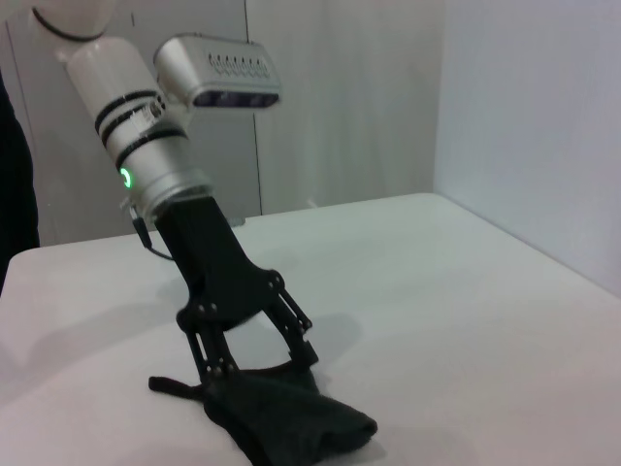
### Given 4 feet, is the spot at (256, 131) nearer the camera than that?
No

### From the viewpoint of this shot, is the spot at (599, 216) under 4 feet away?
Yes

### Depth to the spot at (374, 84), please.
4.1 feet

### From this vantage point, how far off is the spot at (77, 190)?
6.3 feet

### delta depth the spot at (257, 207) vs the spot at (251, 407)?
5.6 feet

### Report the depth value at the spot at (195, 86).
1.3 feet

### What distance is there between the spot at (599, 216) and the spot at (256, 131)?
5.1 feet

